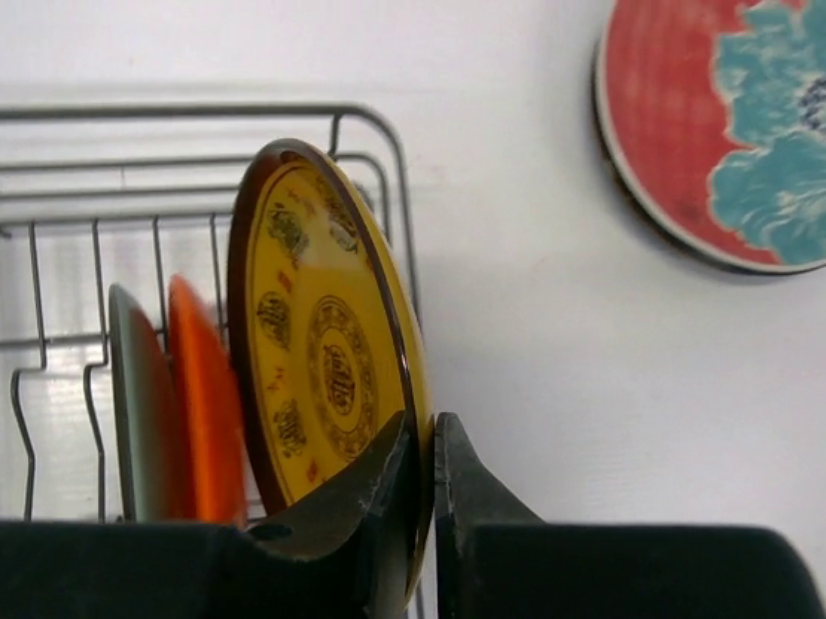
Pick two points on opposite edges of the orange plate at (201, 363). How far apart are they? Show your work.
True span ≈ 1.9 cm
Edges: (182, 403), (237, 395)
Span in the image = √((237 − 182)² + (403 − 395)²) = 56 px
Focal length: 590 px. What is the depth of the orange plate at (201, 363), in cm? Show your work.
Distance from the camera = focal length × true span / span in the image = 590 × 1.9 / 56 = 20.0 cm
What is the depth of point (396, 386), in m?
0.160
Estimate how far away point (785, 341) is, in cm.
39.0
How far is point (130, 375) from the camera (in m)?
0.202
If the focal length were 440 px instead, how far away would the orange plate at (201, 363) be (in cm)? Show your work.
Distance from the camera = focal length × true span / span in the image = 440 × 1.9 / 56 = 14.9 cm
